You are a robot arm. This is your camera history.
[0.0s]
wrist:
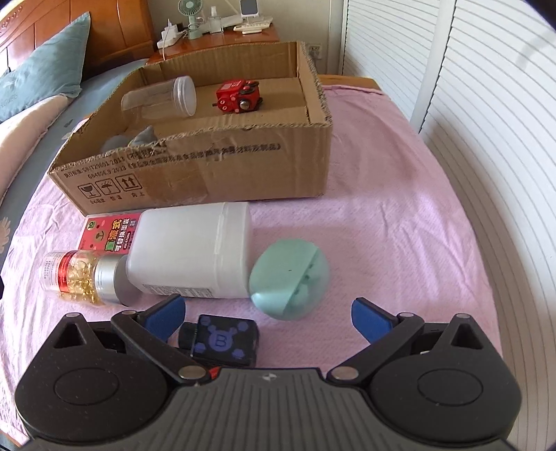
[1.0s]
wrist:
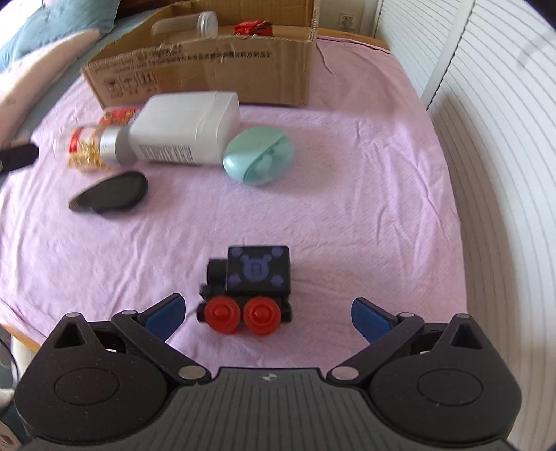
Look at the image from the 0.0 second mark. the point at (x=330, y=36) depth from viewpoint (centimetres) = 92.8
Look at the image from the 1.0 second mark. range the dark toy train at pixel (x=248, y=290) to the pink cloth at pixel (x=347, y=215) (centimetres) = 9.6
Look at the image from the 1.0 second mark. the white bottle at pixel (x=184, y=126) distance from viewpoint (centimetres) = 17.4
